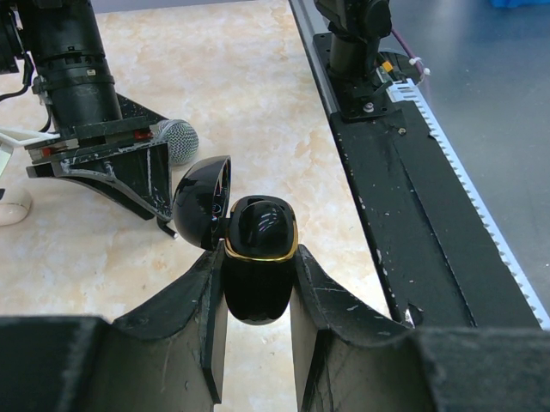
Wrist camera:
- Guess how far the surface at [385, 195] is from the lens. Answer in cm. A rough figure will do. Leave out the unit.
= 41
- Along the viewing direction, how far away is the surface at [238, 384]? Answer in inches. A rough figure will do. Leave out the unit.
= 12
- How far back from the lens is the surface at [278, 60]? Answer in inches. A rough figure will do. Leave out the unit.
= 22
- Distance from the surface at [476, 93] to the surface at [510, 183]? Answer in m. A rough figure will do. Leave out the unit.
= 0.16
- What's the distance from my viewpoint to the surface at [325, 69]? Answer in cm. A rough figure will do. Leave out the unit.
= 53
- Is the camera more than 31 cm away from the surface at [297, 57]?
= yes
